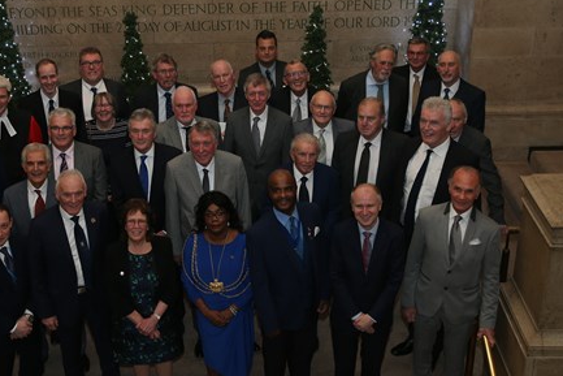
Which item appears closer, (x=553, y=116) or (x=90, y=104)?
(x=90, y=104)

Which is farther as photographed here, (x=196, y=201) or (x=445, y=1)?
(x=445, y=1)

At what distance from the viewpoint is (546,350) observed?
19.4ft

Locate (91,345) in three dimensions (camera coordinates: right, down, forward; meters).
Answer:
(-1.60, 1.32, 7.10)

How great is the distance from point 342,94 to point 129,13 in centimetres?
376

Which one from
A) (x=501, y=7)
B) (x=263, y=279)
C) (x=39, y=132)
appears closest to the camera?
(x=263, y=279)

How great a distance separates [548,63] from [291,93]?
13.7 ft

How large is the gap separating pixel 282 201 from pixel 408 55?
116 inches

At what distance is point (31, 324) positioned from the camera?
5907 mm

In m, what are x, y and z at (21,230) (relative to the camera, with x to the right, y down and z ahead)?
(-1.86, 0.31, 5.97)

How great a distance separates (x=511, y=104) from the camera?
34.5 ft

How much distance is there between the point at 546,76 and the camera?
10436mm

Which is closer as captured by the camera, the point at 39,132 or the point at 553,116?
the point at 39,132

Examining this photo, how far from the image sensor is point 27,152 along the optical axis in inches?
233

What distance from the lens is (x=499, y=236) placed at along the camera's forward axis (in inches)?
225

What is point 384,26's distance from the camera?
36.0 feet

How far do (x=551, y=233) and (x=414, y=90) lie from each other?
2.81 metres

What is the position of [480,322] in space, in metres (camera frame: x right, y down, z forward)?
(1.35, 0.91, 5.92)

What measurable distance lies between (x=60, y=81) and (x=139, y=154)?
16.5 feet

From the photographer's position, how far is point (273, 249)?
5.59m

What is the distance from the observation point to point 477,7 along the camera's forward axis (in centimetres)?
1010

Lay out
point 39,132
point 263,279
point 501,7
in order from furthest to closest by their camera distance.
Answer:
point 501,7 → point 39,132 → point 263,279

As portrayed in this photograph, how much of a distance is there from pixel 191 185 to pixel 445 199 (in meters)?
1.84
